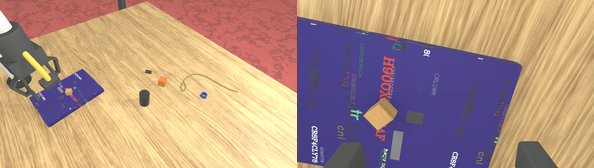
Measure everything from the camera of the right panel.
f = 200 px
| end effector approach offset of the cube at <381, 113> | 9.2 centimeters |
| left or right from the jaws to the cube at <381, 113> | left |
